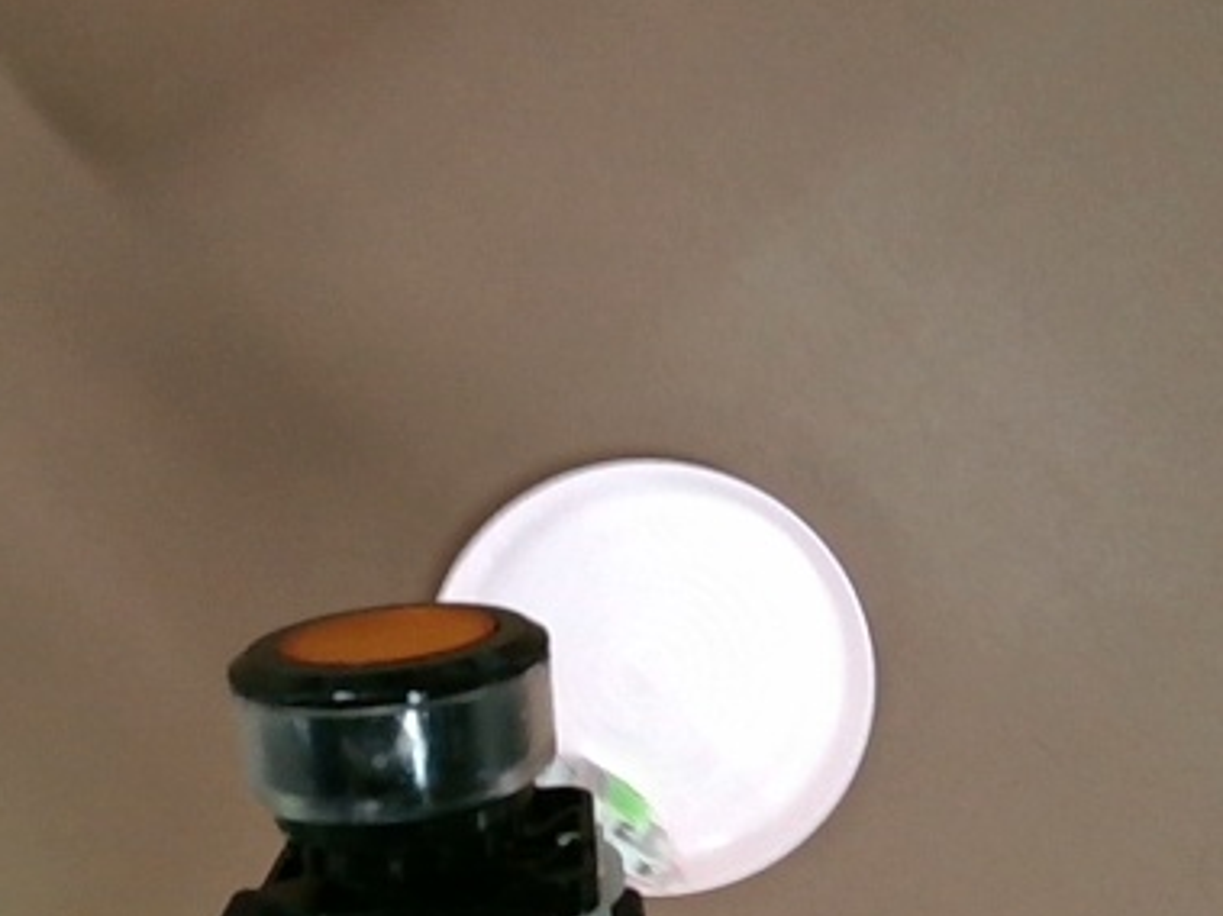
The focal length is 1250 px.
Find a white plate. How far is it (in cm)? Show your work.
Location: (711, 643)
Edge pixels: (570, 474), (811, 833)
Span in pixels = sqrt((811 - 570)^2 + (833 - 474)^2) = 432 px
True span: about 18.1 cm
Distance from the camera = focal length * true span / span in pixels = 1250 * 18.1 / 432 = 52.4 cm
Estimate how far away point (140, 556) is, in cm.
54.7
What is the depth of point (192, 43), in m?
0.517
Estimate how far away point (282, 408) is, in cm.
53.3
